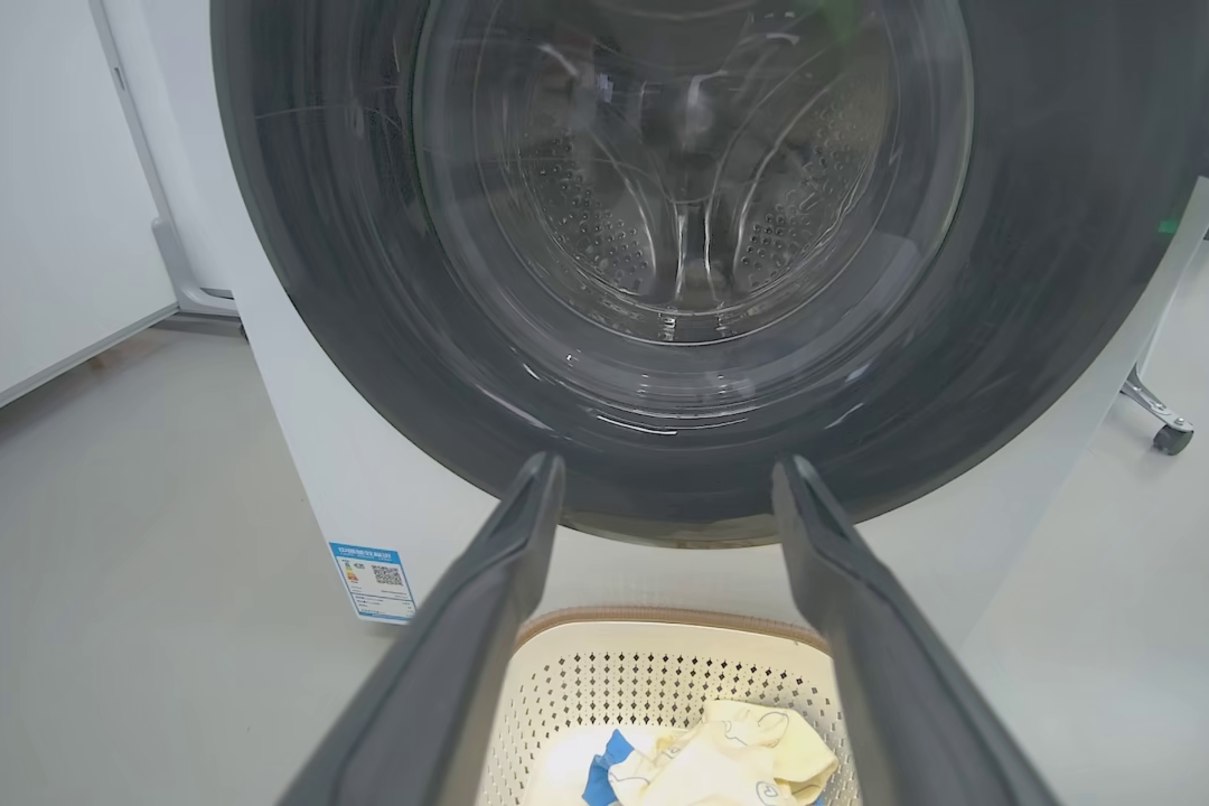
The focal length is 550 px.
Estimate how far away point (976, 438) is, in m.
0.315
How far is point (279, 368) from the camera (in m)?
0.383
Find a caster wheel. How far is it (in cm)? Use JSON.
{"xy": [1172, 434], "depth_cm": 91.7}
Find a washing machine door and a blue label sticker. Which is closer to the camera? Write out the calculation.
Washing machine door: at (318, 280), depth ≈ 31.3 cm
Blue label sticker: at (373, 580), depth ≈ 50.1 cm
Depths: 31.3 < 50.1
Closer to the camera: washing machine door
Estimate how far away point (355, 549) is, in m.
0.479
